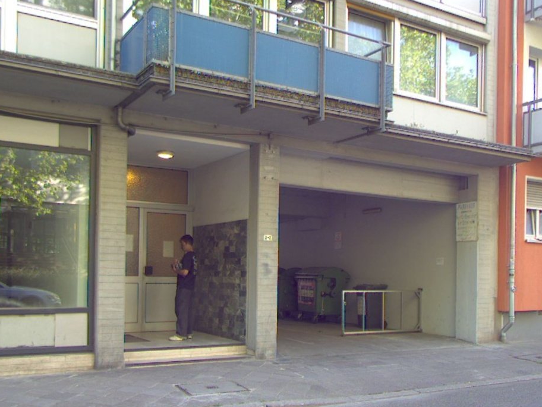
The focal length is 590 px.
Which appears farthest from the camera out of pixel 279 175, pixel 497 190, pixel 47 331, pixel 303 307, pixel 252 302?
pixel 303 307

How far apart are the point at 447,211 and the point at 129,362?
7.93 meters

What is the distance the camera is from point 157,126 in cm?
867

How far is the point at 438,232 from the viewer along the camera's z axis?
13.3 meters

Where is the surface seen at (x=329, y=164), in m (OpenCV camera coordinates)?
(1.08, -0.68, 11.02)

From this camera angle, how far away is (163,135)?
915 centimetres

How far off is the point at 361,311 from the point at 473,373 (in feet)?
13.7

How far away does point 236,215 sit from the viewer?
9.98m

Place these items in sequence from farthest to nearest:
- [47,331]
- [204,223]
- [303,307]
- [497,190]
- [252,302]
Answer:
[303,307]
[497,190]
[204,223]
[252,302]
[47,331]

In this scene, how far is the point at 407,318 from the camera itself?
13.8 meters

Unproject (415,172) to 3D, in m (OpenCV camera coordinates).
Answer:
(2.96, -0.60, 12.25)

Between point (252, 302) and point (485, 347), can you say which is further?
point (485, 347)

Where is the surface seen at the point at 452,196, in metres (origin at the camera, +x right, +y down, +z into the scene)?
(3.87, -0.14, 12.72)

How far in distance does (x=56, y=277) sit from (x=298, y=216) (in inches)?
355

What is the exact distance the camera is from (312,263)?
627 inches

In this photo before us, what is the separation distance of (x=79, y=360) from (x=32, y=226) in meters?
5.10

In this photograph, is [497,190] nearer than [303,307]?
Yes

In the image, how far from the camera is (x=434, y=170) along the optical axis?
12492 mm

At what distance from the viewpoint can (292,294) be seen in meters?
16.6

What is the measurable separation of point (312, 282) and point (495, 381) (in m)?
7.16

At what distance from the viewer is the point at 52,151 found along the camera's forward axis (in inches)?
325

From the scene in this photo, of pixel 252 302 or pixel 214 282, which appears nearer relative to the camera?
pixel 252 302

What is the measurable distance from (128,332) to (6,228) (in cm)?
808
